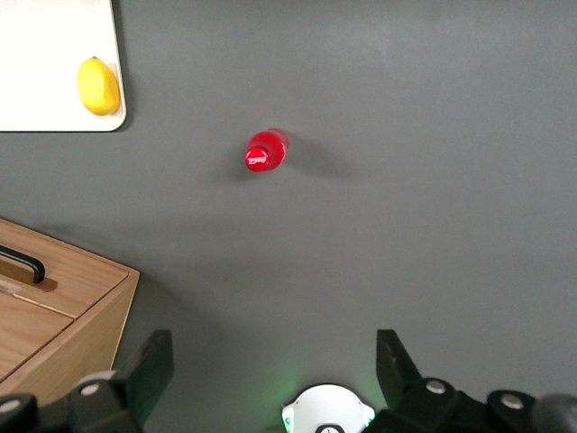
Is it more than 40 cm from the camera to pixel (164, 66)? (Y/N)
Y
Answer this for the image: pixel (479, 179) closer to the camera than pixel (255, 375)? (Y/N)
Y
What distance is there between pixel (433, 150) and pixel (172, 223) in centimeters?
46.0
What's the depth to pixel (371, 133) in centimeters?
55.8
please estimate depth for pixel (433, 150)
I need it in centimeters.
56.3
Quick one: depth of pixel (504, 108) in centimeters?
54.1
